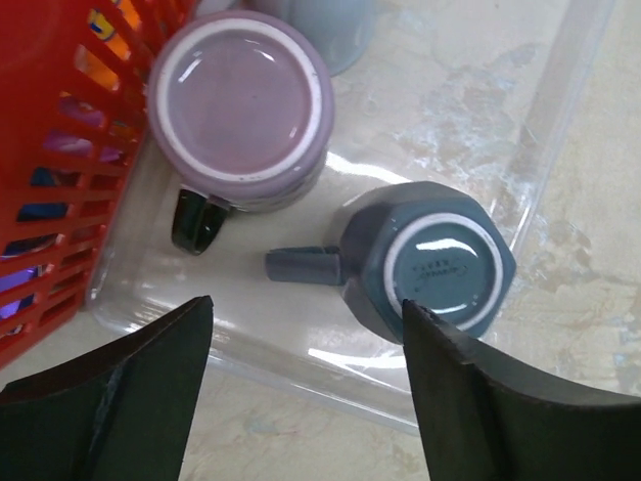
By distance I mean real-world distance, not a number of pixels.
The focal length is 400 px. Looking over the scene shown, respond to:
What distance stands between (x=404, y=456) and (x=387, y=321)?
0.170 m

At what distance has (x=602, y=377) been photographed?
27.9 cm

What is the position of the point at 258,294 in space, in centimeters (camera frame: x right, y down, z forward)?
(-4.1, 3.5, 26.2)

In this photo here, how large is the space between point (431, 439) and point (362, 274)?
6.3cm

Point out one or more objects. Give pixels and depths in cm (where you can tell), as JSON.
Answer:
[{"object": "clear plastic tray", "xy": [300, 369]}, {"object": "red basket", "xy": [54, 201], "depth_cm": 16.6}, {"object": "pale blue mug", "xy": [321, 23], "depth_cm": 20.3}]

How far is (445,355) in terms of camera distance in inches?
3.93

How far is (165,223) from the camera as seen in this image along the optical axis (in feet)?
0.839

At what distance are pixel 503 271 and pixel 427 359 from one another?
0.059 metres

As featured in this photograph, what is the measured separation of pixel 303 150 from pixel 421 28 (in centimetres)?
15.5

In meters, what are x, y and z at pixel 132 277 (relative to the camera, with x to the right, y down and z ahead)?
(-0.120, 0.024, 0.255)

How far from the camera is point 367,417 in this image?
269 mm

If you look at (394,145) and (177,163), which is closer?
(177,163)

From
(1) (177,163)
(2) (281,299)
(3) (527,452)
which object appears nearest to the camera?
(3) (527,452)

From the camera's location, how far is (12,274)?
164 mm

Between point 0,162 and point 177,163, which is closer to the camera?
point 0,162

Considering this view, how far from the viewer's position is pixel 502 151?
26.9cm

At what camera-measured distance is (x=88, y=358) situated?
9.1cm

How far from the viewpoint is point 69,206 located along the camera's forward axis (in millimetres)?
186
